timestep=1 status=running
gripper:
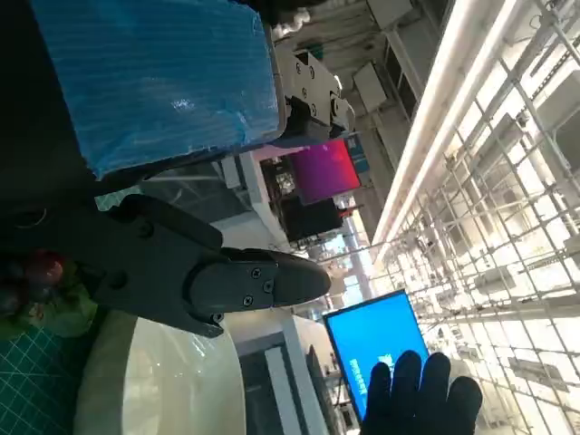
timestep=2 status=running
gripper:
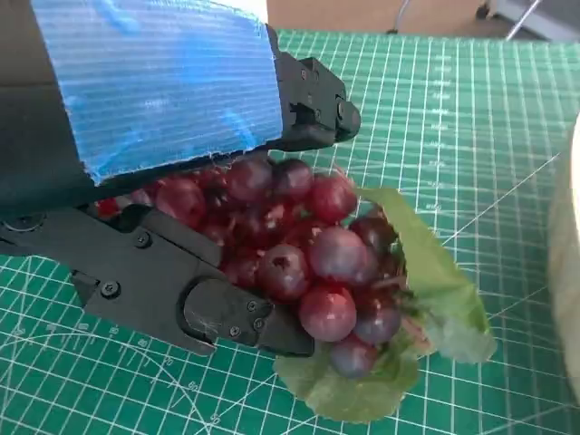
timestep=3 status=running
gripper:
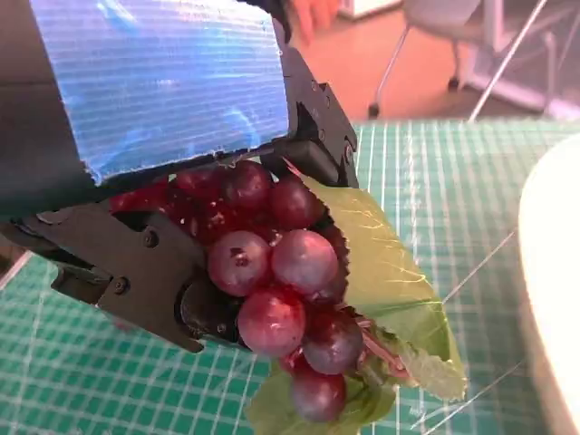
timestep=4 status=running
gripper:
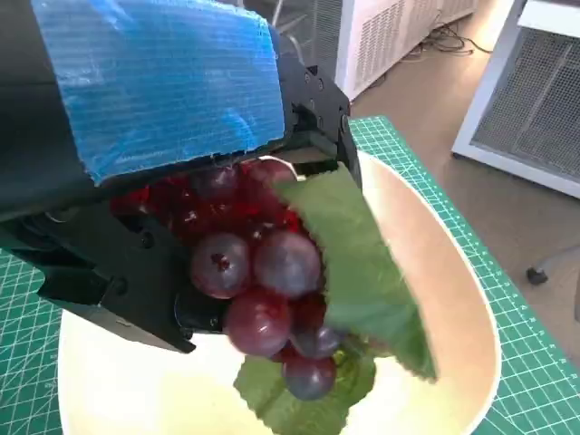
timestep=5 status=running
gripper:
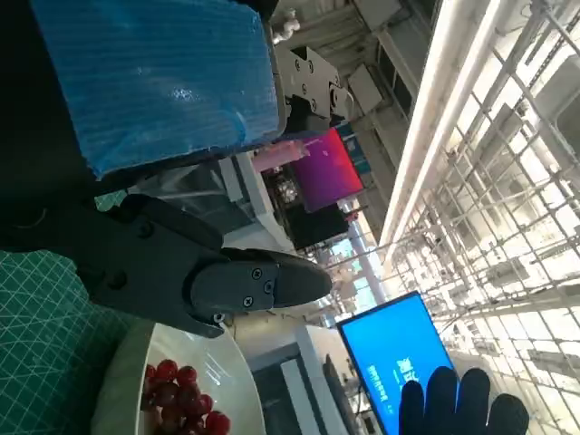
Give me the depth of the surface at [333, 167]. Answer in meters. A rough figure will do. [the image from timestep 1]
2.6
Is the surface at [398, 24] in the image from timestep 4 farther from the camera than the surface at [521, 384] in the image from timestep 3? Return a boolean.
True
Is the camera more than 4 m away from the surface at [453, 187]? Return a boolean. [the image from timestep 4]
False
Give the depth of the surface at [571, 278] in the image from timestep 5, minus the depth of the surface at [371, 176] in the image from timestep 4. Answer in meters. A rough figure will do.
3.1
